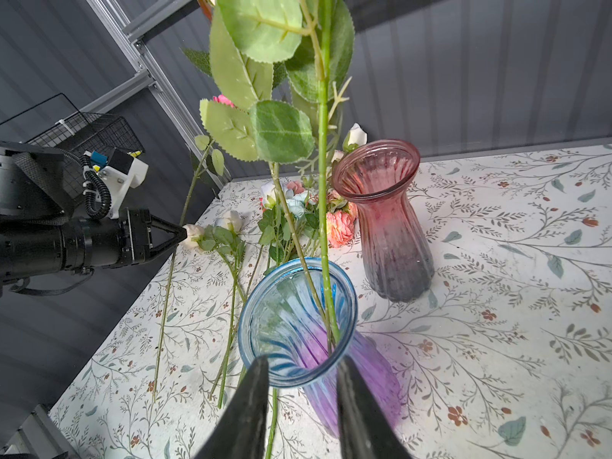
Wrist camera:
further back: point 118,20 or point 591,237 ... Point 118,20
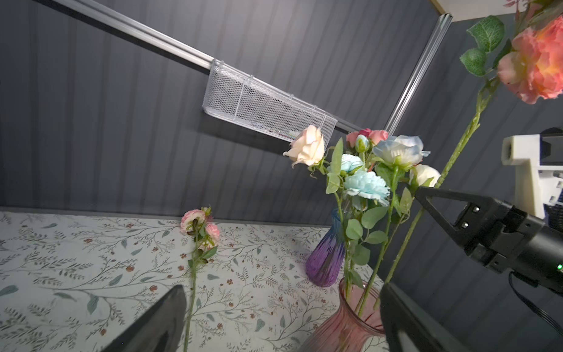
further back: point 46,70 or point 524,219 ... Point 46,70
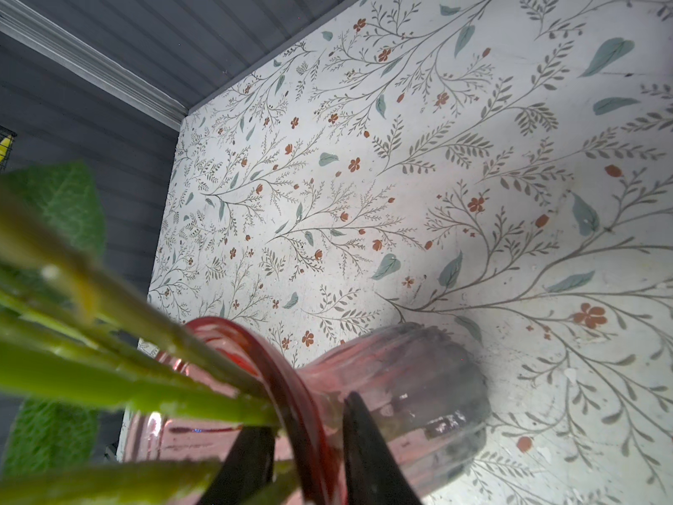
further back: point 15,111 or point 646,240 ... Point 15,111
